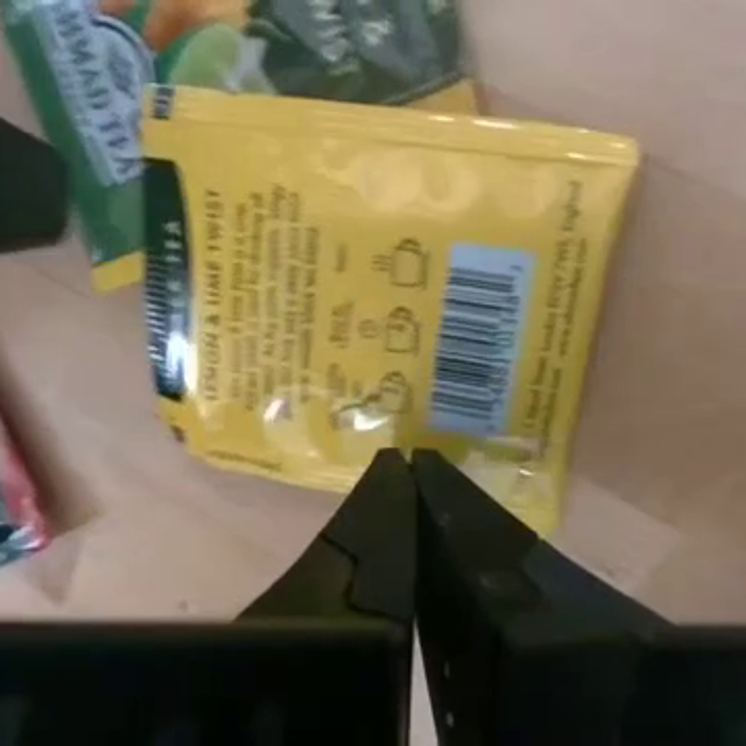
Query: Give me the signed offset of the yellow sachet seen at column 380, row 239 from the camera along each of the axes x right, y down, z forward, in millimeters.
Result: (4, -20, 101)
